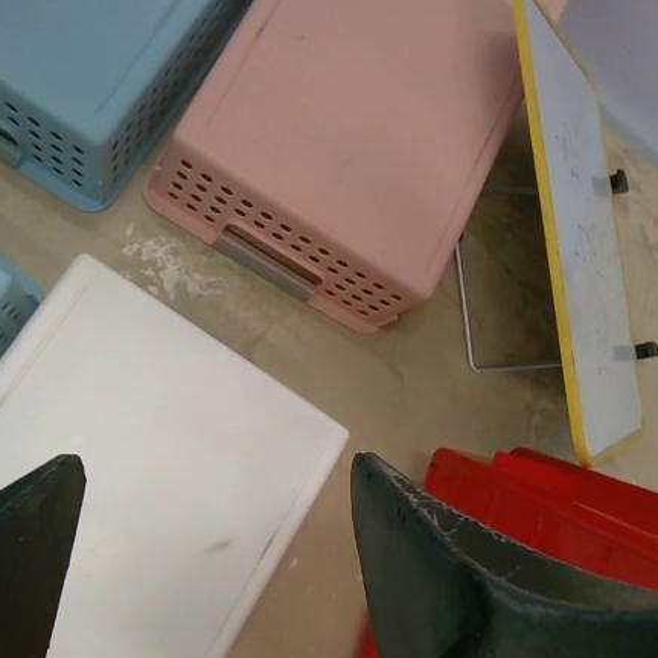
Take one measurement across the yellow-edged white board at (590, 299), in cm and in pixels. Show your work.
Physical size ≈ 29.6 cm
Edge pixels: (554, 29), (611, 453)
Size in the image = √((611 − 554)² + (453 − 29)²) = 428 px
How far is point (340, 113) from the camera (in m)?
0.37
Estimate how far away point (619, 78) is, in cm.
53.1
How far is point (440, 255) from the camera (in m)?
0.38
